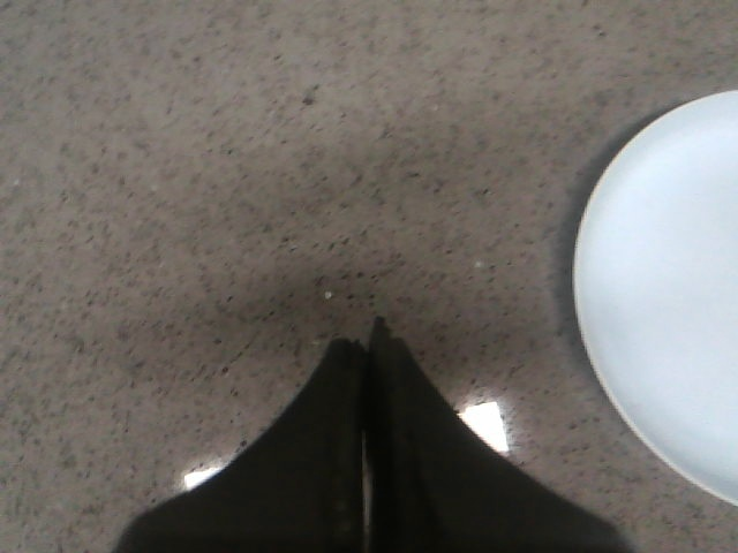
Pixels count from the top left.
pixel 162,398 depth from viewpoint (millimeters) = 251
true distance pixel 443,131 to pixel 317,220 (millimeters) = 73
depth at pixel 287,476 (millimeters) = 68
